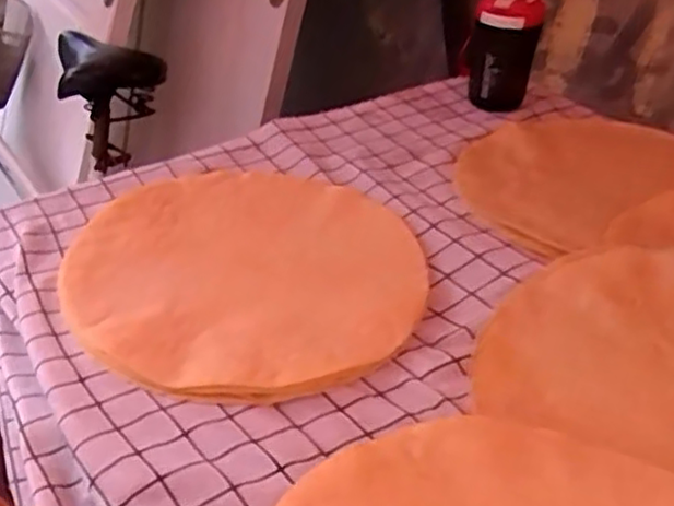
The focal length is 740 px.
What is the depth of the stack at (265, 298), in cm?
75.8
